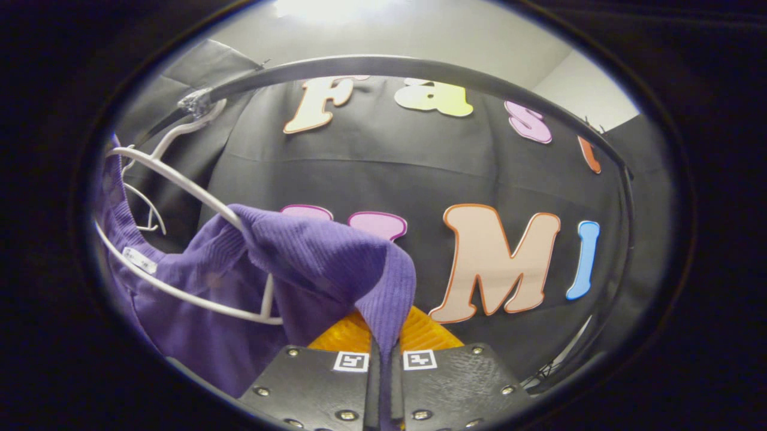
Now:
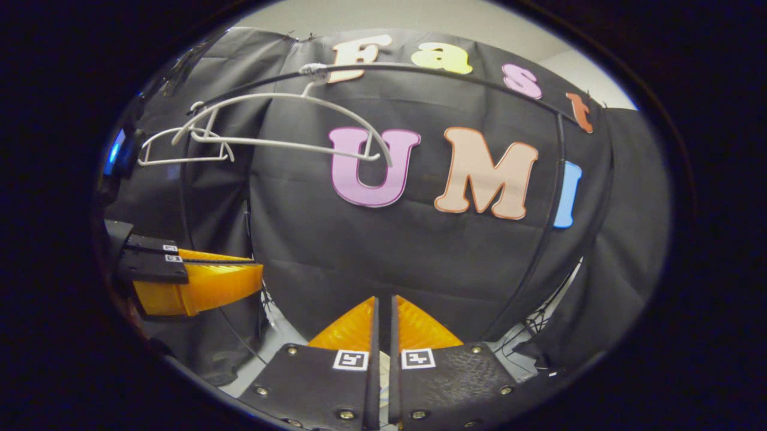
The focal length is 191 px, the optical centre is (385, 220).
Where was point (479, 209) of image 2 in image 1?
[489, 312]
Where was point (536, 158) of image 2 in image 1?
[558, 229]
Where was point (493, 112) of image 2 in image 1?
[505, 172]
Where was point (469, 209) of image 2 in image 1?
[475, 315]
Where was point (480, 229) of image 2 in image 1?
[487, 330]
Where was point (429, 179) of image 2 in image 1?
[420, 284]
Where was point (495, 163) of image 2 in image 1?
[512, 249]
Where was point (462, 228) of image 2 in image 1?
[466, 337]
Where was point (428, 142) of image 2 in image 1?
[419, 229]
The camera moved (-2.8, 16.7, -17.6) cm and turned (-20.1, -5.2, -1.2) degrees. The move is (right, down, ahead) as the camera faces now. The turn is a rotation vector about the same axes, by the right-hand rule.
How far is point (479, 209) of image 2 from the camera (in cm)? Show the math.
In image 1: (489, 312)
Lens distortion: too large to triangulate
Estimated depth ≈ 58.8 cm
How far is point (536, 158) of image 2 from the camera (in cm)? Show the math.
In image 1: (558, 229)
Lens distortion: too large to triangulate
Estimated depth ≈ 49.2 cm
